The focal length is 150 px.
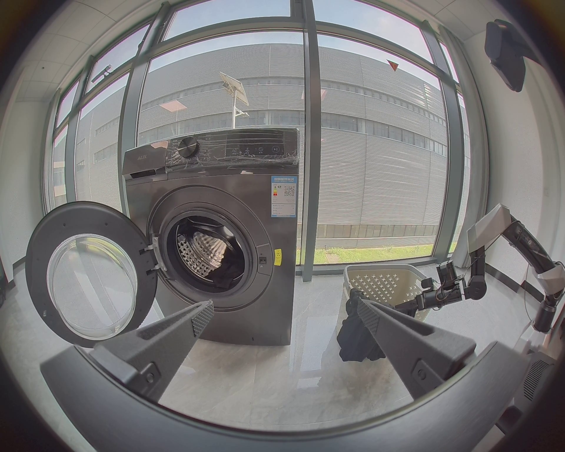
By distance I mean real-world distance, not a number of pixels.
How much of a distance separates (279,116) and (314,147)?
1.098 ft

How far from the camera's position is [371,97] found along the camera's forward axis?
0.792 m

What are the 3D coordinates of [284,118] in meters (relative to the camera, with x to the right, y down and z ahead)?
(0.017, -0.704, 0.880)

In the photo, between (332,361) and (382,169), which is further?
(382,169)

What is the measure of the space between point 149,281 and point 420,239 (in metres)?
1.937

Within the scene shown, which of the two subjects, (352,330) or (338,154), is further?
(338,154)

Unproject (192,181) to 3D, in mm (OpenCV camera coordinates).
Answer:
(-251, -125, 381)

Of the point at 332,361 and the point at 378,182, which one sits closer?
the point at 332,361

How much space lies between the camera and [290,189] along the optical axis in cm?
39.5

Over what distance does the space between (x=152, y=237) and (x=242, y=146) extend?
43.3 centimetres

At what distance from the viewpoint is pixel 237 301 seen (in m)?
0.502

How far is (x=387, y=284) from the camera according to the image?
2.090 feet

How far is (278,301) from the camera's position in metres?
0.500

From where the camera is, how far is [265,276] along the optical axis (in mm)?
472

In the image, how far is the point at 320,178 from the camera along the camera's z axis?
98.0 centimetres

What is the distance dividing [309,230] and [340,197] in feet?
1.089

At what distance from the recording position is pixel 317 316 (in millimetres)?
771

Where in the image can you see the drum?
[200, 252]
